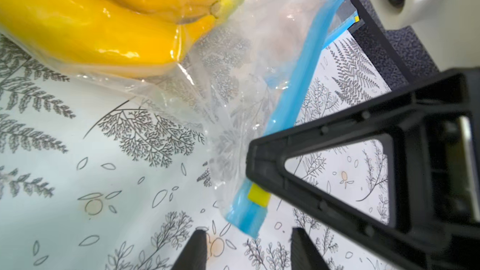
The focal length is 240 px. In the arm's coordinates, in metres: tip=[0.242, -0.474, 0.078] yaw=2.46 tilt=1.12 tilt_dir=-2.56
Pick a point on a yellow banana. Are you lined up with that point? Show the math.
Yellow banana: at (68, 25)
Where the gripper would land if lowered straight down: (245, 239)
Error right in the picture ≈ -0.084 m
Error up in the picture ≈ 0.071 m
Picture right, in the arm's axes = (cos(yaw), sin(yaw)) = (cos(2.46), sin(2.46)) = (-0.777, 0.630)
Picture up, in the arm's axes = (-sin(yaw), cos(yaw)) = (-0.630, -0.777)
Move = error right · picture right + error up · picture up = -0.084 · (-0.777, 0.630) + 0.071 · (-0.630, -0.777) = (0.021, -0.108) m
Target = tip + move = (0.242, -0.474) + (0.021, -0.108) = (0.263, -0.582) m
Length of the move = √(0.021² + (-0.108)²) = 0.110 m
Lined up (within 0.02 m)? 0.110 ≥ 0.02, so no
